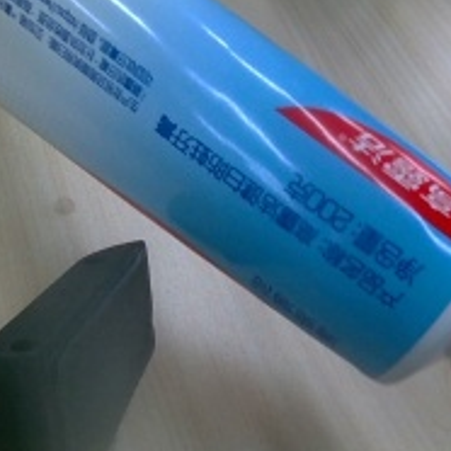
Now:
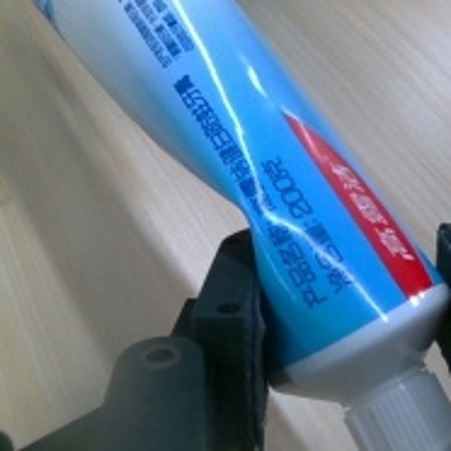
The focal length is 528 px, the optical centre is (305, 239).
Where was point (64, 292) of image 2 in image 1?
hidden
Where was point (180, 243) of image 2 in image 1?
hidden
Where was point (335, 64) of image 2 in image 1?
[439, 92]
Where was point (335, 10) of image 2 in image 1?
[438, 28]
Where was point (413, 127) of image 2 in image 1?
out of view
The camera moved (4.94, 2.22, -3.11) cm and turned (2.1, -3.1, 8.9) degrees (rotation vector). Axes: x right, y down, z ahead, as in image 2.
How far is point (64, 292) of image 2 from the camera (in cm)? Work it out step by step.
Same point in image 1: hidden, so can't triangulate
Estimated depth ≈ 18.5 cm
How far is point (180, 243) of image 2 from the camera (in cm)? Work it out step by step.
Same point in image 1: hidden, so can't triangulate
Estimated depth ≈ 20.2 cm
